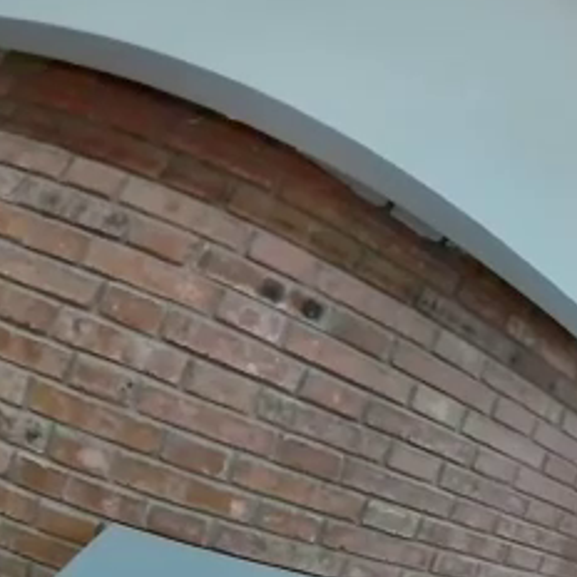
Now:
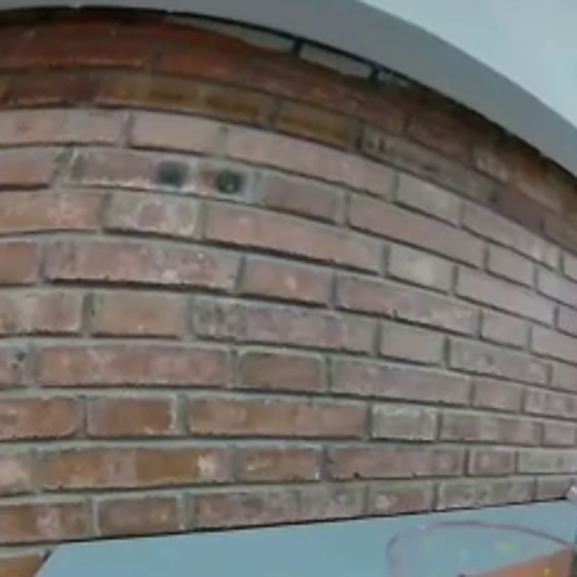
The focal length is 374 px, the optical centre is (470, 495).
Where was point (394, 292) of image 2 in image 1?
[412, 421]
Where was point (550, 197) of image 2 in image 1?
[567, 364]
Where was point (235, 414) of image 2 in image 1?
[268, 478]
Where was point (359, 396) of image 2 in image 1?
[362, 491]
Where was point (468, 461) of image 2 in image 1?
[435, 561]
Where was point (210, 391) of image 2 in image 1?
[256, 457]
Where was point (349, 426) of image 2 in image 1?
[348, 511]
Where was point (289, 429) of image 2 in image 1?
[303, 500]
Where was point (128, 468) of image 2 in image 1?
[180, 490]
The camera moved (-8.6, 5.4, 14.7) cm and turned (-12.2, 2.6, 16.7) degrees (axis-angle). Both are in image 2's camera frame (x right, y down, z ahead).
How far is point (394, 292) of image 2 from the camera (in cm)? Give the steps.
In image 1: (412, 421)
Lens distortion: too large to triangulate
Estimated depth: about 48.6 cm
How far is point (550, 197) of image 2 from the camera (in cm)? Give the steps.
In image 1: (567, 364)
Lens distortion: too large to triangulate
Estimated depth: about 60.1 cm
